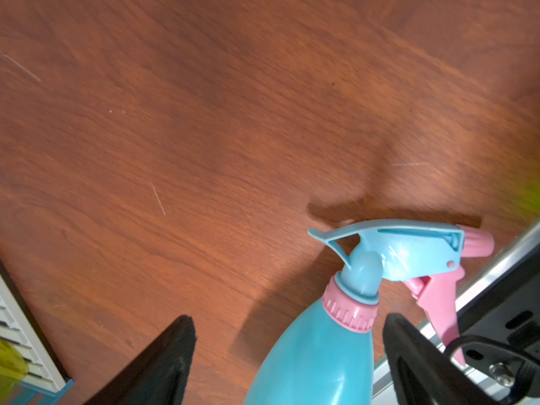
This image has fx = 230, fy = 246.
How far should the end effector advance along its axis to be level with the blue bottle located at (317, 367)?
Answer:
13 mm
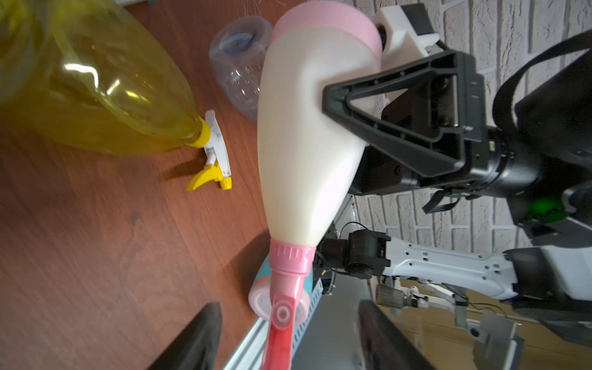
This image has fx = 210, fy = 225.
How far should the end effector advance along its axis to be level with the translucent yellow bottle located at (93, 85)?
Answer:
66 mm
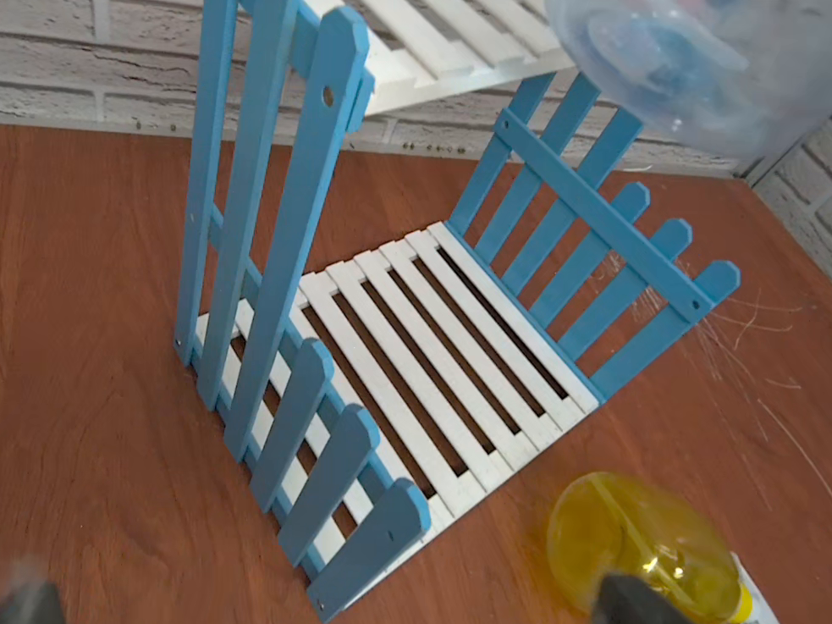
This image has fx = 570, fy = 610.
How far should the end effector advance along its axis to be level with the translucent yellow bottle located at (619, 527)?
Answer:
185 mm
